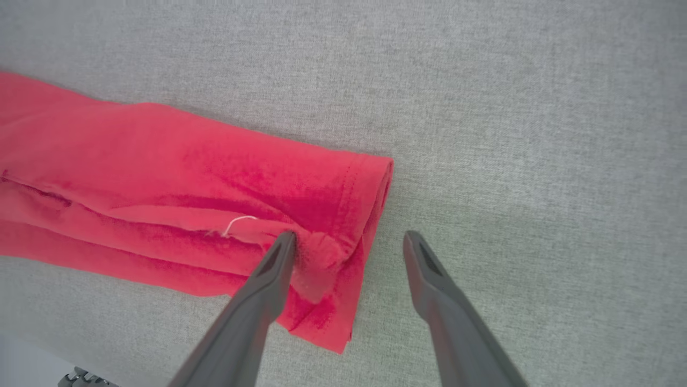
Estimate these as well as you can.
Input: From the camera's point of view, which is nearer: the spot at pixel 399,277 or the spot at pixel 97,306?
Options: the spot at pixel 399,277 | the spot at pixel 97,306
Output: the spot at pixel 399,277
Input: Could you estimate how far the spot at pixel 299,163 is from the camera?
Options: 0.133 m | 0.252 m | 0.478 m
Output: 0.133 m
Input: If I'm looking through this camera, how far away is the garment seen at 188,172?
Options: 0.295 m | 0.147 m | 0.073 m
Output: 0.147 m
Input: How far is the spot at pixel 488,52 from me, looking through this camera?
Options: 0.090 m | 0.149 m
Output: 0.149 m
Input: distance from camera to the spot at pixel 392,262?
Options: 0.151 m | 0.094 m | 0.383 m | 0.240 m
Output: 0.151 m
